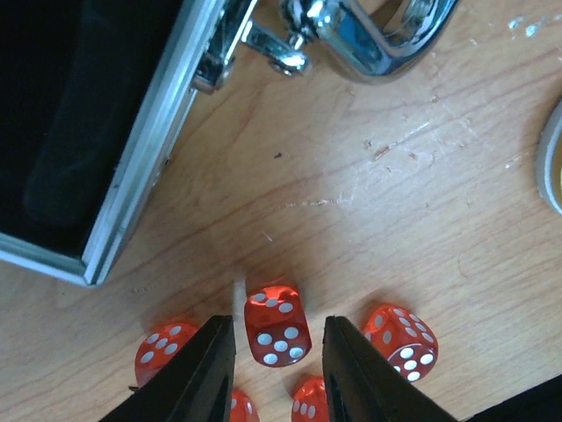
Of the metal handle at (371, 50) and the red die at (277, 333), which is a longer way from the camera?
The red die

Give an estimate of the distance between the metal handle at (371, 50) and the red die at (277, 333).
~67 millimetres

